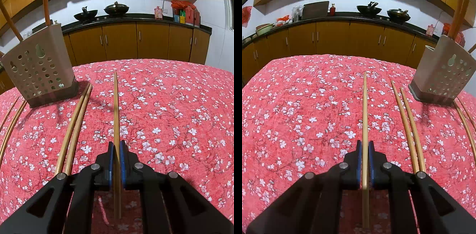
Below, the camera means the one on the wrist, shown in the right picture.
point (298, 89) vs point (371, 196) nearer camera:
Point (371, 196)
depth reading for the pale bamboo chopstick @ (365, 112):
162 millimeters
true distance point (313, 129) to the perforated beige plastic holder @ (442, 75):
237 millimeters
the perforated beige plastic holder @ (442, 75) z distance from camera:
153 millimeters
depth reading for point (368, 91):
203 millimeters
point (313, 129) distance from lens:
138 millimeters
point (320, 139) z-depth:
131 millimeters
